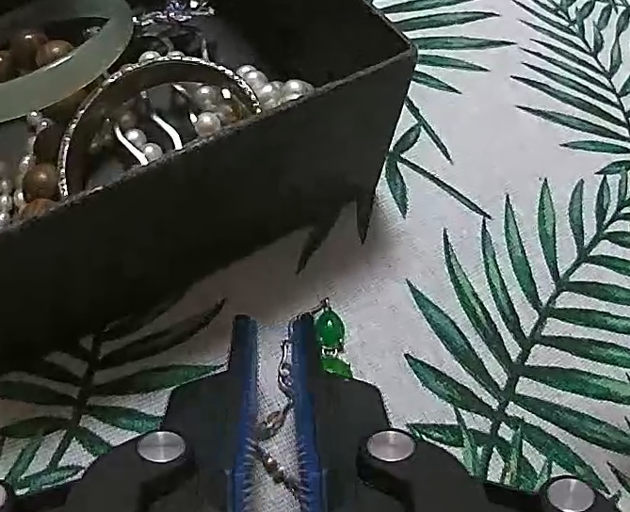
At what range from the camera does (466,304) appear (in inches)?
6.28

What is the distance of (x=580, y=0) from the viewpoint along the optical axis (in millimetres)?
239

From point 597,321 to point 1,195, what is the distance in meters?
0.18

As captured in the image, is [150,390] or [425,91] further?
[425,91]

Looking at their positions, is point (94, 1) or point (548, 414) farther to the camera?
point (94, 1)

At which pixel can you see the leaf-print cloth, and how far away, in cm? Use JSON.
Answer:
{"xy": [558, 76], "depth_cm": 20.9}

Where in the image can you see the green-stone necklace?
(328, 335)

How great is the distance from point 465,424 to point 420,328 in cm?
2.9

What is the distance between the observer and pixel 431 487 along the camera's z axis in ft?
0.25

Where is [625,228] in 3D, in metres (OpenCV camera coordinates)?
(0.106, -0.007, 0.178)

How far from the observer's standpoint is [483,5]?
22.5 centimetres

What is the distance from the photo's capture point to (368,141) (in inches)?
5.69

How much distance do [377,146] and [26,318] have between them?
0.10 meters

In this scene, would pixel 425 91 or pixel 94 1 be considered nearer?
pixel 94 1

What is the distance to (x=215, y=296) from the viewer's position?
0.502ft

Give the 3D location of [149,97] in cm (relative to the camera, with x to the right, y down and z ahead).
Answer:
(-5.0, -4.8, 16.7)

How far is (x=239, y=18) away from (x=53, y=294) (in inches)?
4.62

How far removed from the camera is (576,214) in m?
0.18

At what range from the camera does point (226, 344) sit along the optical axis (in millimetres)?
147
